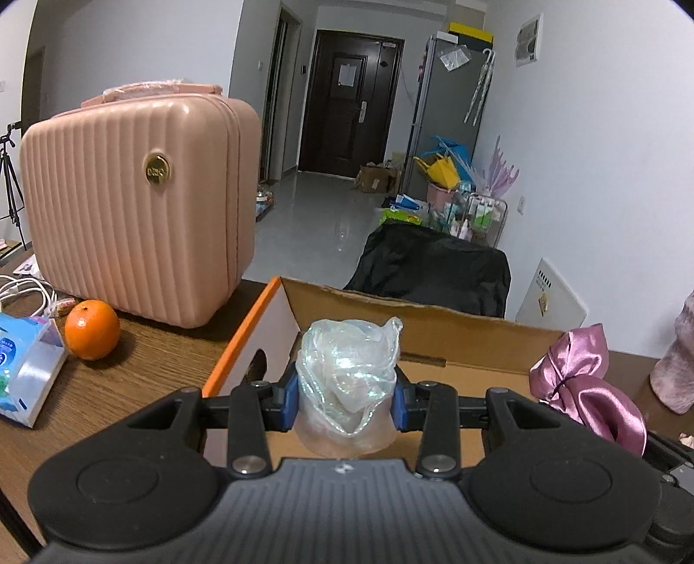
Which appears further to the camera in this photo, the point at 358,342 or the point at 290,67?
the point at 290,67

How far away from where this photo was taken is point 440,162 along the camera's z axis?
7.292 ft

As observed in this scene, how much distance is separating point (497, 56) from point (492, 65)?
0.111m

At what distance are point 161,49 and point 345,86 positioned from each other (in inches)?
102.73

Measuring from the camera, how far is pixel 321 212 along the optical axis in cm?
309.2

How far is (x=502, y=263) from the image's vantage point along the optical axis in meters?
0.958

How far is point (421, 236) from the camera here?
3.469 feet

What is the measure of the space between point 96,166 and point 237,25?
8.021ft

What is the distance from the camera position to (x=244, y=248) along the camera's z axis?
0.353m

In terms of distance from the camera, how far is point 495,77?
6.375 feet

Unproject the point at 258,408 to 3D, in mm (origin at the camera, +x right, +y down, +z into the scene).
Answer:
(-25, 33, 85)

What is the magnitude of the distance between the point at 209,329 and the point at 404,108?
4.406 metres

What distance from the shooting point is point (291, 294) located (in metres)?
0.321

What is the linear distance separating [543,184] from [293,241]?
1810 millimetres

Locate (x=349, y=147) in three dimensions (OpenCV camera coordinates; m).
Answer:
(0.053, -1.985, 4.201)

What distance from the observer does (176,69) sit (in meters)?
1.880

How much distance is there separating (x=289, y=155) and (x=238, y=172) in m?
4.092

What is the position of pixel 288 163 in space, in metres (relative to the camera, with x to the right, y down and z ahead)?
(-0.754, -1.665, 4.000)

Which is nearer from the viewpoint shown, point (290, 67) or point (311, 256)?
point (311, 256)

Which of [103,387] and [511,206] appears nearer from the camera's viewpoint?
[103,387]

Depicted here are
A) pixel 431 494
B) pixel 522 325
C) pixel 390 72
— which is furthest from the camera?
pixel 390 72

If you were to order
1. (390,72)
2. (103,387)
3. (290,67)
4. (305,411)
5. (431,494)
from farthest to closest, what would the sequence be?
(390,72)
(290,67)
(103,387)
(305,411)
(431,494)

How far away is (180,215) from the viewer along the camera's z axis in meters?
0.239
